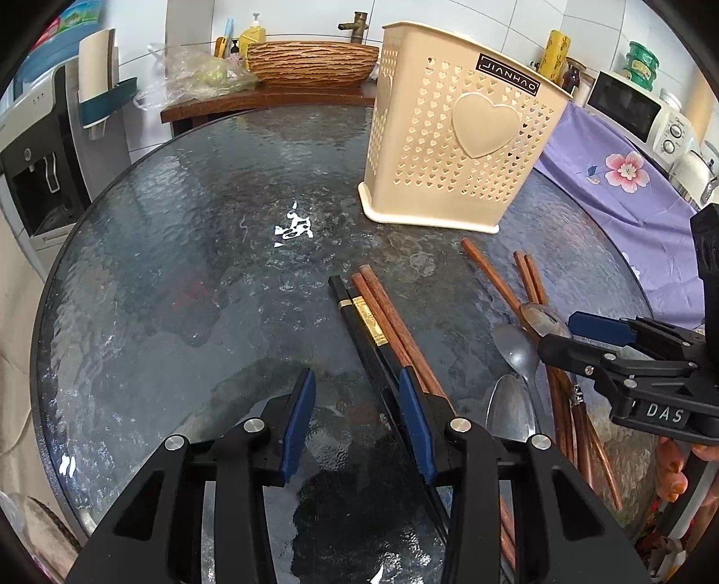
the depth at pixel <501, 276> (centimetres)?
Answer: approximately 20.2 cm
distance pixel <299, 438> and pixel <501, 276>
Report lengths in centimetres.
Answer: approximately 19.2 cm
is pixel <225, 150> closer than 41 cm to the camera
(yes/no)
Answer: yes
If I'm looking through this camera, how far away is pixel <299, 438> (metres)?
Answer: approximately 0.081 m
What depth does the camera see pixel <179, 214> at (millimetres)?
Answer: approximately 193 mm
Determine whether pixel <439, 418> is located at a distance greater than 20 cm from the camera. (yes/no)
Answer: no
